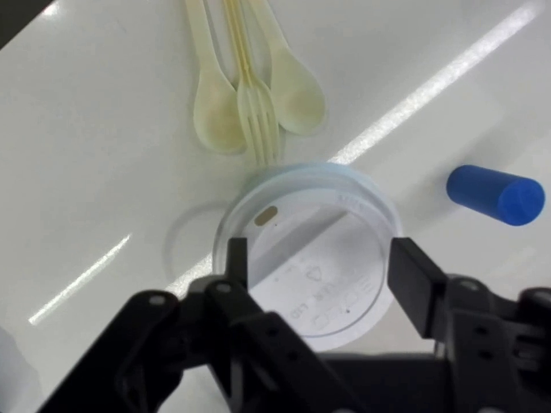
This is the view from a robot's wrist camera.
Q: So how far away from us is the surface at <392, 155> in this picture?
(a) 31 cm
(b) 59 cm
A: (a)
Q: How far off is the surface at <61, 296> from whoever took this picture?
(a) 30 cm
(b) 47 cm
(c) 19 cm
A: (a)
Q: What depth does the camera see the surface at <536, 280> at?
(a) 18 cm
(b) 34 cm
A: (b)
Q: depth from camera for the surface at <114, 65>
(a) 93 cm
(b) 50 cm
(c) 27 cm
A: (c)
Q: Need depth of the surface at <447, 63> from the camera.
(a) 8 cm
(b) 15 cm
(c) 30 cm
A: (c)
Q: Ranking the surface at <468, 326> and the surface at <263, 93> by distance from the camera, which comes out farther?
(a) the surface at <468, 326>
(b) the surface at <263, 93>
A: (b)
